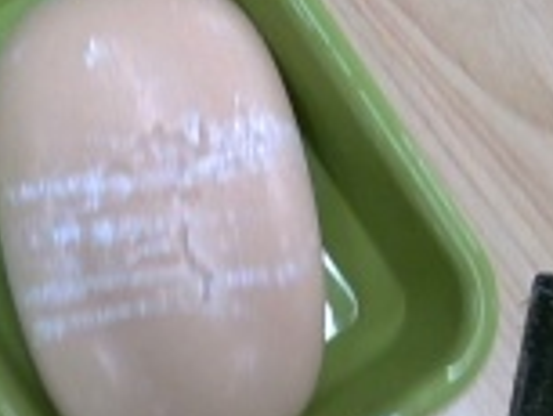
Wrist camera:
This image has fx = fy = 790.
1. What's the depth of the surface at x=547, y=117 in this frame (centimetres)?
19.1 cm
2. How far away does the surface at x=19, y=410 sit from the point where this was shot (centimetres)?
12.5 cm
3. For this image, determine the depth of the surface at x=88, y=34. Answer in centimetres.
13.1 cm
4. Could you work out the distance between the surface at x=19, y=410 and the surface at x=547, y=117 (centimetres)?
13.4 cm
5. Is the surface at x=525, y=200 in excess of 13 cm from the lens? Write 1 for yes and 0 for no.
1
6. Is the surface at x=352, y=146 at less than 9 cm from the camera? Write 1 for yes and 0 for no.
0
